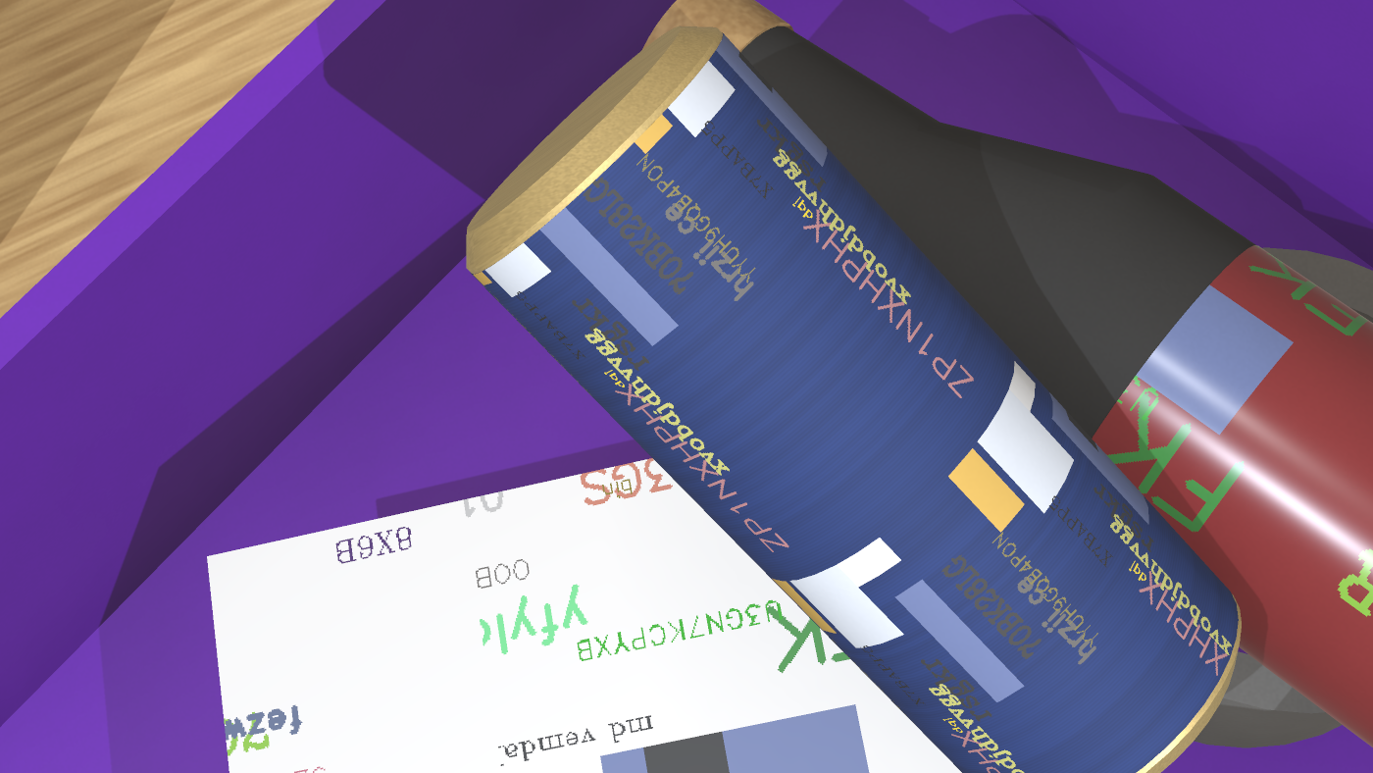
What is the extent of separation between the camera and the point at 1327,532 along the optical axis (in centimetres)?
31.7

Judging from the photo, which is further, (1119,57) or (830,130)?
(1119,57)

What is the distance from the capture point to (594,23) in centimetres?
42.1

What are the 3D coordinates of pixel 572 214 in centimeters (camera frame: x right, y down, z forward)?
(-1.6, -2.4, 27.4)

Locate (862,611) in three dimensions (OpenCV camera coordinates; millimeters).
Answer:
(27, 34, 297)

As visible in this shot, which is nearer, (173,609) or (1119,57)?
(173,609)

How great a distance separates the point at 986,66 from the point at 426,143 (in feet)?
0.479

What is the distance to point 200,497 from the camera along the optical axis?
1.387 ft

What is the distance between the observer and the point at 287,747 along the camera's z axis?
35.8cm

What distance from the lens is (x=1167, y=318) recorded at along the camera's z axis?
1.077 feet

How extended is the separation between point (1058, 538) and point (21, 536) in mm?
196

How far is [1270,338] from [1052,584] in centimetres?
6.6

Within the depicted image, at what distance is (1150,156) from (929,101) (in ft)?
0.176

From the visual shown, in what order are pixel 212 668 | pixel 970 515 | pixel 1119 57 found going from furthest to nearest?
pixel 1119 57 > pixel 212 668 > pixel 970 515

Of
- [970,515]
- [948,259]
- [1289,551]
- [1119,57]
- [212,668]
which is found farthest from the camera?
[1119,57]

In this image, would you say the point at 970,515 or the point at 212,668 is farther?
the point at 212,668

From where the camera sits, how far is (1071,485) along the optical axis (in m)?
0.296

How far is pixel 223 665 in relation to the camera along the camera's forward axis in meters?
0.364

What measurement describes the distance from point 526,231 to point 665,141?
0.93 inches

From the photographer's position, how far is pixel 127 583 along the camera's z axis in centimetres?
42.2

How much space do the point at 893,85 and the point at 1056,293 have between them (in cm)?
14.2

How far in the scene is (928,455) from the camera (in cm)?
28.6

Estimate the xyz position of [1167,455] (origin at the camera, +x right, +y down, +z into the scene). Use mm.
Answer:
(81, 12, 327)
